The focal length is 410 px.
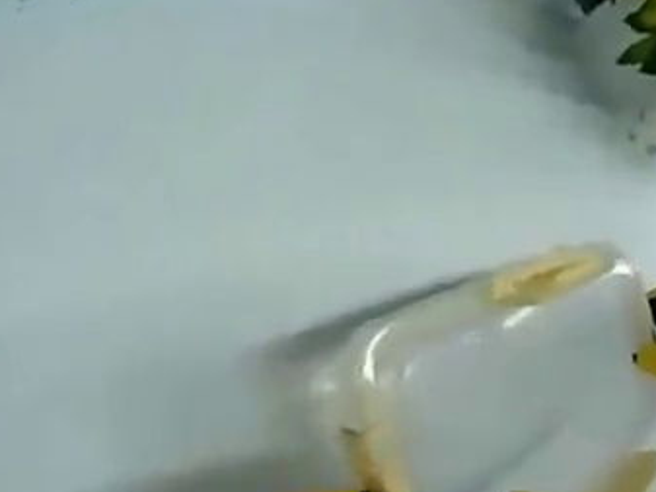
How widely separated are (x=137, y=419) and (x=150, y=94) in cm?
14.6

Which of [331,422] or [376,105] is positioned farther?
[376,105]

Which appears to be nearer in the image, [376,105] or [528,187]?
[376,105]

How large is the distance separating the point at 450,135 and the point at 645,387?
0.192m

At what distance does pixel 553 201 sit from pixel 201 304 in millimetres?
252

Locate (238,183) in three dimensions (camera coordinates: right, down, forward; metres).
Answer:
(-0.042, -0.029, 0.186)

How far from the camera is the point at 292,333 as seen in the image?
173 mm

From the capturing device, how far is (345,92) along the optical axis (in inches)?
8.95

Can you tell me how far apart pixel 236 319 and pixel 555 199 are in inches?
9.61

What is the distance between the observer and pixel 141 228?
16.3cm

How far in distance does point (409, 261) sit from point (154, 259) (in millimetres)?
123

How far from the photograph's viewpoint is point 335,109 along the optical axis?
0.220 m

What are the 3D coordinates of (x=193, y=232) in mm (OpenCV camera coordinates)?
(-58, -7, 171)

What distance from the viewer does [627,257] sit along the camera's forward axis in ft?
0.983

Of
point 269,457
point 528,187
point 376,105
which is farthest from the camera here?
point 528,187

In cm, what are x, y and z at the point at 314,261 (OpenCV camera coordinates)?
(-0.6, 0.7, 18.7)

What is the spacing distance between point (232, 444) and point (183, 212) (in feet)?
0.318

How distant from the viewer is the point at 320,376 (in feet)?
0.559

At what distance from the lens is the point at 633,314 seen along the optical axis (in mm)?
168

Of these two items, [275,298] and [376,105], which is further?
[376,105]

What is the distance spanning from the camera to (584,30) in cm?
37.5

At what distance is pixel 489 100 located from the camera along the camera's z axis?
0.919ft

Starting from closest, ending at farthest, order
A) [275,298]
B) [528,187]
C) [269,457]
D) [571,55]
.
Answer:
[269,457] → [275,298] → [528,187] → [571,55]
